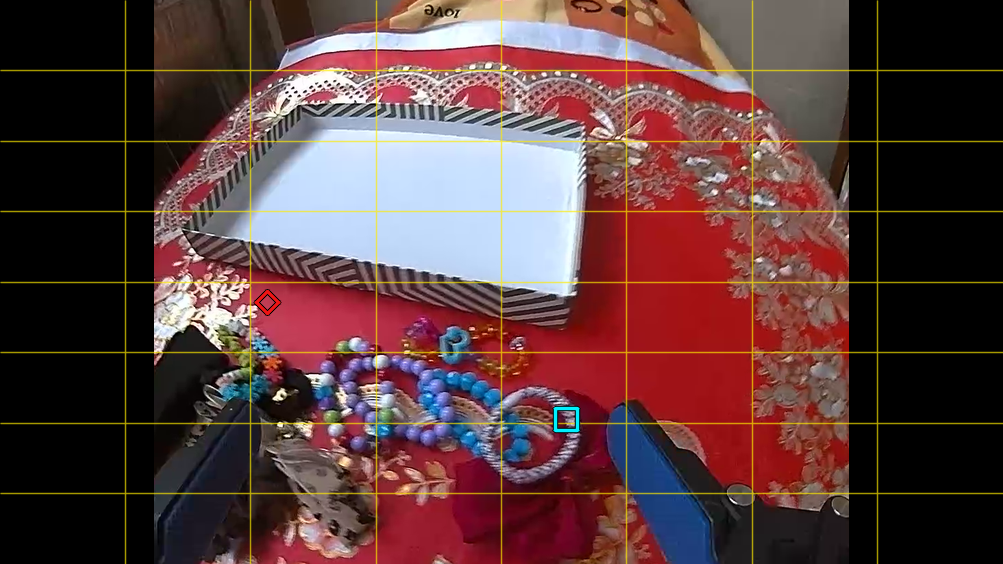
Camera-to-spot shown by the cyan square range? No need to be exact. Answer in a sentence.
The depth is 23 cm.
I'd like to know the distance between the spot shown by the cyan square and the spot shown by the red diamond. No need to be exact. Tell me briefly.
Approximately 23 cm.
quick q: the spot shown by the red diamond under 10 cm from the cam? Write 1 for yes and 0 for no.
0
